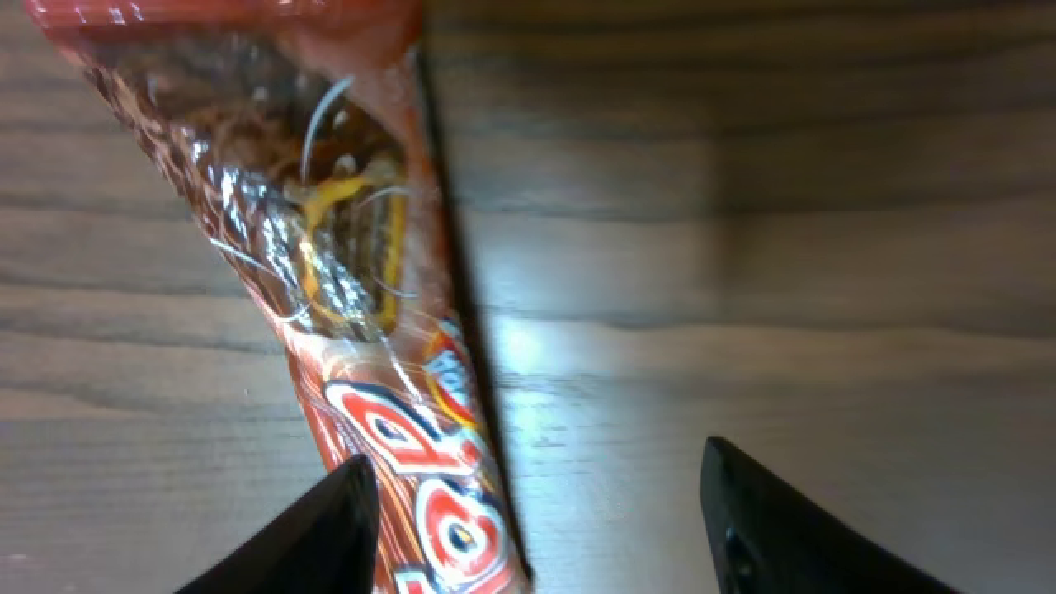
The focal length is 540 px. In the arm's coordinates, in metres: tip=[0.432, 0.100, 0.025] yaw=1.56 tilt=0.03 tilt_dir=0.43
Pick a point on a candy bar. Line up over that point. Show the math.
Candy bar: at (357, 314)
Where the gripper would land: (521, 384)
Gap right in the picture ≈ -0.031 m
Gap up in the picture ≈ 0.026 m
Picture right, in the arm's axes = (cos(yaw), sin(yaw)) = (cos(1.56), sin(1.56)) = (0.011, 1.000)
Picture up, in the arm's axes = (-sin(yaw), cos(yaw)) = (-1.000, 0.011)
Move = gap right × picture right + gap up × picture up = -0.031 × (0.011, 1.000) + 0.026 × (-1.000, 0.011) = (-0.026, -0.031) m
Target = tip + move = (0.432, 0.100) + (-0.026, -0.031) = (0.406, 0.069) m
Distance to move = √((-0.026)² + (-0.031)²) = 0.040 m
Lined up before the move (within 0.02 m)? 0.040 ≥ 0.02, so no
